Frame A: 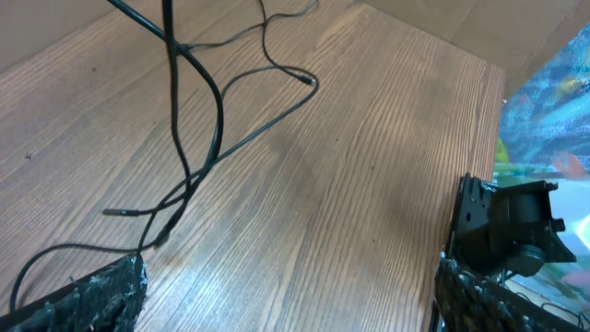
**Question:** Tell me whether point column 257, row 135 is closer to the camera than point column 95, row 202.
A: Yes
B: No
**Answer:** B

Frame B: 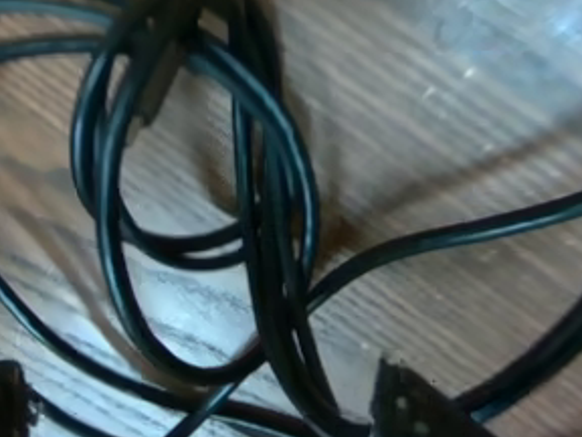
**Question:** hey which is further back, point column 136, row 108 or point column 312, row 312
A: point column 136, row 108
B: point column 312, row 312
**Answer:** B

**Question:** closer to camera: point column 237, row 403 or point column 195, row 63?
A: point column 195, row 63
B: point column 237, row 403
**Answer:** A

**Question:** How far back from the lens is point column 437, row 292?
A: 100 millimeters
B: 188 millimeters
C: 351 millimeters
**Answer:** B

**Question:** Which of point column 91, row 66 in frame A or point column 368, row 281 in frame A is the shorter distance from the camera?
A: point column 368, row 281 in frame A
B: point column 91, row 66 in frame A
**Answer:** A

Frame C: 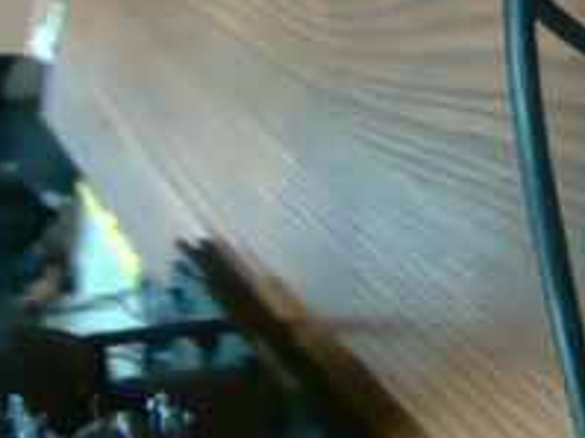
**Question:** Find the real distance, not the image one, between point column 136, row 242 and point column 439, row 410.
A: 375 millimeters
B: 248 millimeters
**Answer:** A

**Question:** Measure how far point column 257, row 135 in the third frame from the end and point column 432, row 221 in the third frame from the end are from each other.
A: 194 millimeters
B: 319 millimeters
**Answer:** B

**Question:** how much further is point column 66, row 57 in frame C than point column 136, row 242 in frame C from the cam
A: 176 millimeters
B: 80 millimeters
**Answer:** A

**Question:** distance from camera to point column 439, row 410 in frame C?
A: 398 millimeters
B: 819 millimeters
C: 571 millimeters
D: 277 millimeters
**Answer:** A

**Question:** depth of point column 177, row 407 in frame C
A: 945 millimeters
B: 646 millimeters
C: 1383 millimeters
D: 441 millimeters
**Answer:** D

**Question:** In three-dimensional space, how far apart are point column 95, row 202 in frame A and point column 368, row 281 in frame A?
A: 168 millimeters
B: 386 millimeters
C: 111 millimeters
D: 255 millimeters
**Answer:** B

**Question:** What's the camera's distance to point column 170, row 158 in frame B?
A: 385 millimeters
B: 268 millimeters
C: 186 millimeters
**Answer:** C

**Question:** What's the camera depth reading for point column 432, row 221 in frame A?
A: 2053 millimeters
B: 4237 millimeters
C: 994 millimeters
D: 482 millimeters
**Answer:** D

